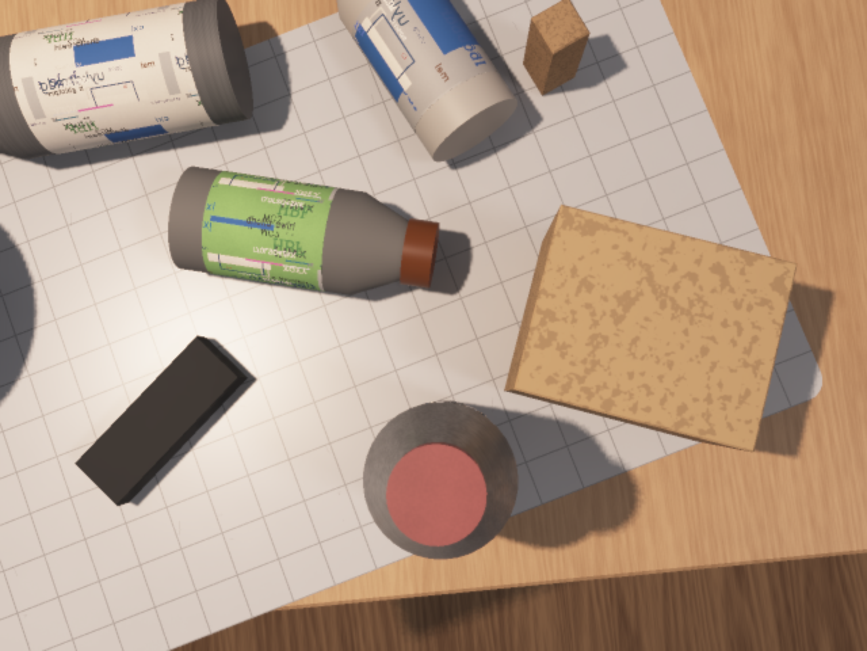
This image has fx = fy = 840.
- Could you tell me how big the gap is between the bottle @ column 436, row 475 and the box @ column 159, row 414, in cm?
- about 7.4 centimetres
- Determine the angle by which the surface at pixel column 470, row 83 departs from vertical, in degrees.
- about 75 degrees
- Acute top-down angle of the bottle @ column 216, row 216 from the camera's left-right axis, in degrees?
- about 9 degrees
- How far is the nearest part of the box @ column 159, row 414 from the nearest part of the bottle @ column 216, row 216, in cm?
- about 2.9 centimetres
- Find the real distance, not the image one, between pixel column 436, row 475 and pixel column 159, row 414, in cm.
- about 18.5 centimetres
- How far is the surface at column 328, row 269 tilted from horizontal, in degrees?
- about 42 degrees
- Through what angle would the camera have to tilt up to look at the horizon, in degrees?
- about 85 degrees
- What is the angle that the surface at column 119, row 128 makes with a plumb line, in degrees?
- about 17 degrees
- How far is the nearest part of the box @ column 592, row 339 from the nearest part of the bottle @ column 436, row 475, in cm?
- about 1.5 centimetres
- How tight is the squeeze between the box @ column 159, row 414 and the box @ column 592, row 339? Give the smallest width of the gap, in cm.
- about 12.2 centimetres
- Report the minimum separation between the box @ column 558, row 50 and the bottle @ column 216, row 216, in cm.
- about 8.3 centimetres
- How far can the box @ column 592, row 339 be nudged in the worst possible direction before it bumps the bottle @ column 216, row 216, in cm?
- about 4.5 centimetres
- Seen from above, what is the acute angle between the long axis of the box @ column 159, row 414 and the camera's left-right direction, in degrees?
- about 47 degrees
